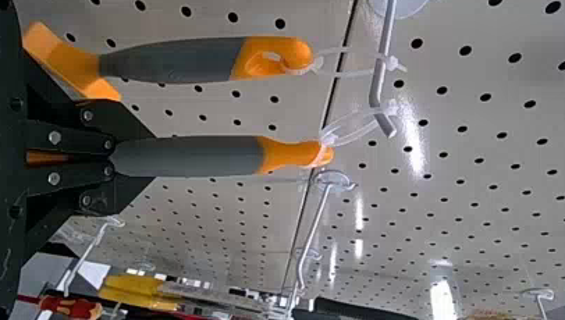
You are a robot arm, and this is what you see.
1. Can you tell me which is farther away, the spot at pixel (398, 81) or the spot at pixel (121, 85)? Answer in JSON.
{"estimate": "spot at pixel (121, 85)"}
2. how far between the spot at pixel (184, 238) and the spot at pixel (121, 85)
Give it in cm. Answer in JSON.
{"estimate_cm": 26.9}
3. Give the depth of the spot at pixel (258, 99) relative to the camera. Give it in cm. Answer in JSON.
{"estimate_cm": 22.6}
4. Estimate the distance between the camera and the spot at pixel (539, 309). Give it in cm. Answer in JSON.
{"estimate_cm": 42.4}
5. How far from the spot at pixel (137, 262) is the spot at pixel (539, 309)? Give it in cm. Answer in JSON.
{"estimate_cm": 63.9}
6. Let me know whether the spot at pixel (228, 205) is farther from the camera than 16 centimeters. Answer in JSON.
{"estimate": true}
